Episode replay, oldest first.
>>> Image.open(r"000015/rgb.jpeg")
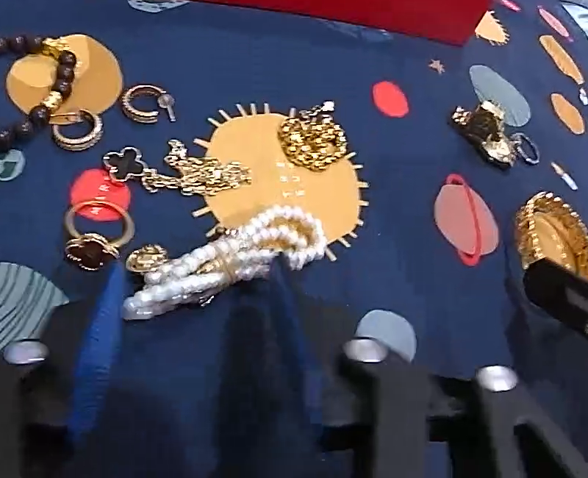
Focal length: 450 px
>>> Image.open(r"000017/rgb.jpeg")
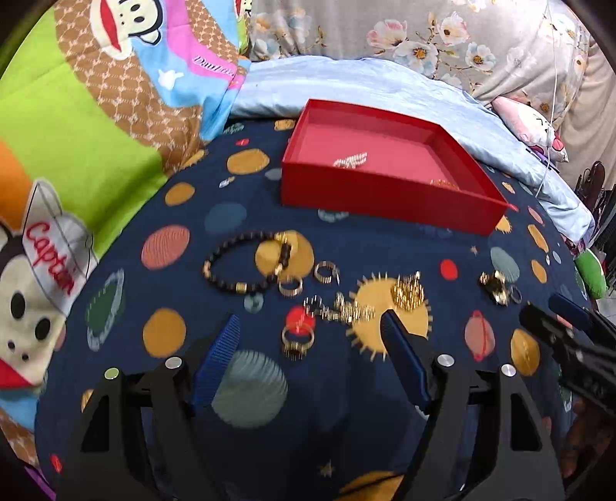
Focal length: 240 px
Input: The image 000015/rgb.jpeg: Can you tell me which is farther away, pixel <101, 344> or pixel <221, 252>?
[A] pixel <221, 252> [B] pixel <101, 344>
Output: A
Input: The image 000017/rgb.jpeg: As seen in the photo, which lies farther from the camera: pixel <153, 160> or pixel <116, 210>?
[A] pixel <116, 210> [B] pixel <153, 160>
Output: B
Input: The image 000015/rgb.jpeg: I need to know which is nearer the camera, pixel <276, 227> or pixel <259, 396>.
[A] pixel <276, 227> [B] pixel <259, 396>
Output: B
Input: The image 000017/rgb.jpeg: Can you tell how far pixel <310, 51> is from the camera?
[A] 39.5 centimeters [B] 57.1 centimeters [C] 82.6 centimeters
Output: C
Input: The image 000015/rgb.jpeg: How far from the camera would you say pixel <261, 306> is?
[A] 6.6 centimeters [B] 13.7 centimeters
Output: B
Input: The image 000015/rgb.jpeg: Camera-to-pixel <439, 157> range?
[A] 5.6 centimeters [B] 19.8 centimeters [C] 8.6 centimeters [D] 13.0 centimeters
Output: B
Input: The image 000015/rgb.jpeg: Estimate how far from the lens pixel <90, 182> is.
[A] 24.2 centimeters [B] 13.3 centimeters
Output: B
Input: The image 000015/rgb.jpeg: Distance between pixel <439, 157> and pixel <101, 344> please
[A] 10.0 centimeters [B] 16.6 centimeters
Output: B
